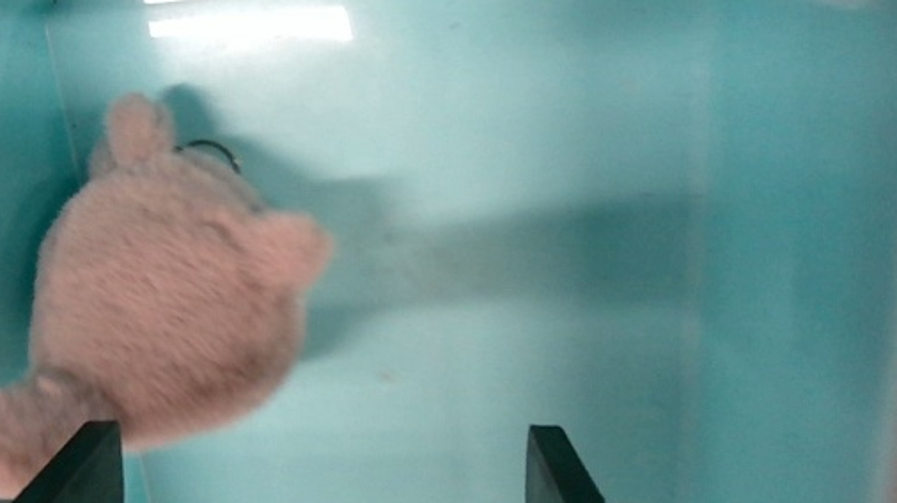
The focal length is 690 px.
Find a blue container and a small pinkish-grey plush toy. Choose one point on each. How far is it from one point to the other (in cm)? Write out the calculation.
Blue container: at (786, 216), depth ≈ 17.7 cm
Small pinkish-grey plush toy: at (160, 303), depth ≈ 18.3 cm
Difference across the image ≈ 16.6 cm
Depth difference = 18.3 - 17.7 = 0.6 cm
Distance = sqrt(difference across the image^2 + depth difference^2) = sqrt(16.6^2 + 0.6^2) = 16.6 cm
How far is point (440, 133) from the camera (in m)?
0.23
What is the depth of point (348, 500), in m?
0.28
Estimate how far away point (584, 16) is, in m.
0.22
